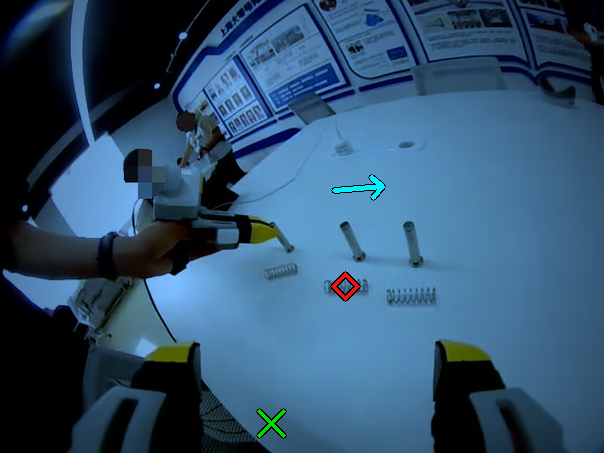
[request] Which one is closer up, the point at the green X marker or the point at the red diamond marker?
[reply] point at the green X marker
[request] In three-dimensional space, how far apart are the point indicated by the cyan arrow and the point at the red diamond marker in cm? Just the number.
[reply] 21
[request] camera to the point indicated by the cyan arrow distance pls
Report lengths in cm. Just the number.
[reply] 39
